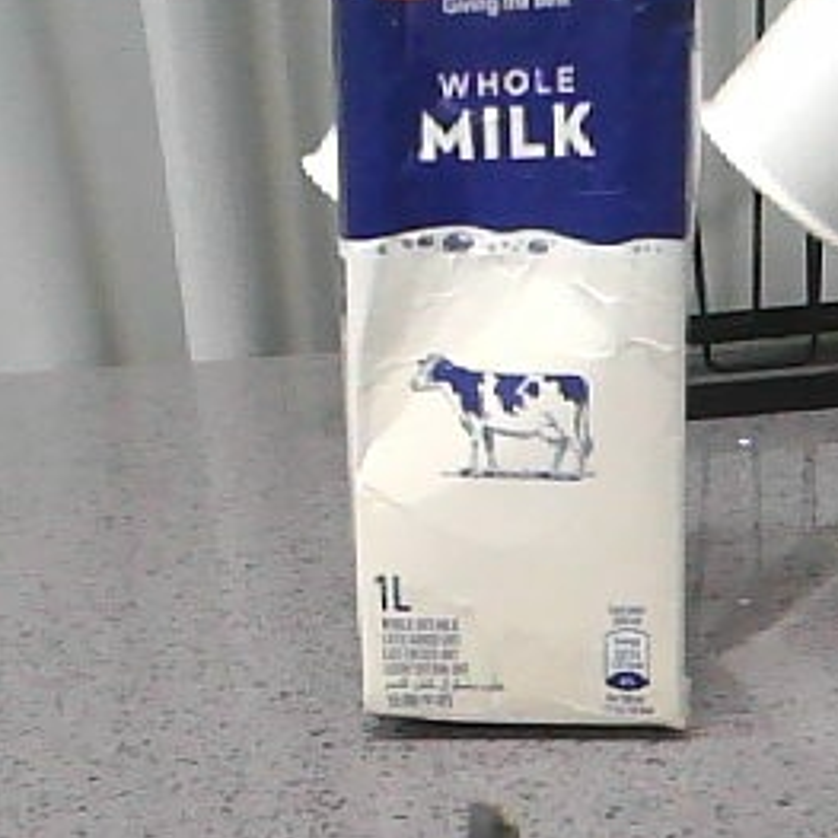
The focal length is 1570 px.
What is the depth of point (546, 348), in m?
0.324
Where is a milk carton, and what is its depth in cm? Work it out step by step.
Position in the image: (511, 36)
Endpoints: (345, 313), (683, 313)
Span in pixels = 683 - 345 = 338 px
True span ≈ 7.0 cm
Distance from the camera = focal length * true span / span in pixels = 1570 * 7.0 / 338 = 32.5 cm
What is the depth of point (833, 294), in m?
0.719
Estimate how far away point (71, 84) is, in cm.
73.5
